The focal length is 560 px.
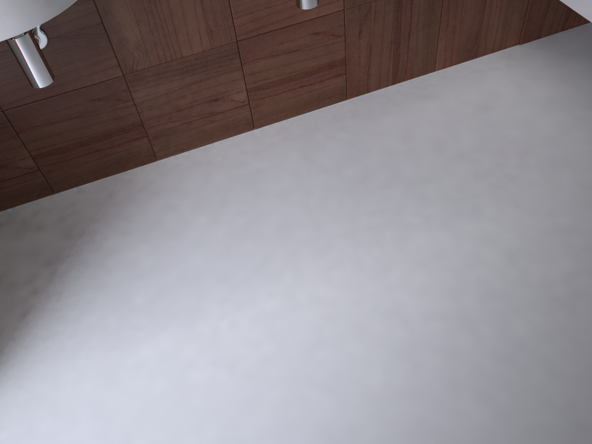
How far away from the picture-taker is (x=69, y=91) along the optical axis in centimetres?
144

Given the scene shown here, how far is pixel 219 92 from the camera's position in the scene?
161 cm

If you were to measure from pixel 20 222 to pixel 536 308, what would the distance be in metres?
1.39

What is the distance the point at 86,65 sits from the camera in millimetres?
1401

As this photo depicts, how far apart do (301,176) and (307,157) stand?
0.27 feet

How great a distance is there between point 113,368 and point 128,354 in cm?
4

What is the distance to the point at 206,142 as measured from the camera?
1.72 m

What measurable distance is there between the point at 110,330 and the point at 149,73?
0.68 m

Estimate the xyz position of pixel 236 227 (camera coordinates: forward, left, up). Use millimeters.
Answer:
(1512, 162, -14)

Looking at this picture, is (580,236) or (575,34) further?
(575,34)

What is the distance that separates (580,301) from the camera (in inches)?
50.3

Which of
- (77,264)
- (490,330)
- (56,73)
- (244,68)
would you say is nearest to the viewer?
(490,330)

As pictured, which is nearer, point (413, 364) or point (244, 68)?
point (413, 364)

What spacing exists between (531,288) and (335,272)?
1.51 feet

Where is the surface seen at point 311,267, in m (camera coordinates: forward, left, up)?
(1.41, -0.04, -0.12)

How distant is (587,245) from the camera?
1.37 meters

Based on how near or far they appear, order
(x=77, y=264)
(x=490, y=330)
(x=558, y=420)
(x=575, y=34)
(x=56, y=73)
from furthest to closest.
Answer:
(x=575, y=34), (x=77, y=264), (x=56, y=73), (x=490, y=330), (x=558, y=420)

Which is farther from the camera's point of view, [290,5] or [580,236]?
[290,5]

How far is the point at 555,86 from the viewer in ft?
5.75

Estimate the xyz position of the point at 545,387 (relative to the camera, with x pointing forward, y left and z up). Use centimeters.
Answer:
(117, -51, -34)

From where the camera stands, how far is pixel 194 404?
1.21 metres

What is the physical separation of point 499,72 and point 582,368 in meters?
1.02

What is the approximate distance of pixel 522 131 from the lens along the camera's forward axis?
5.38 ft
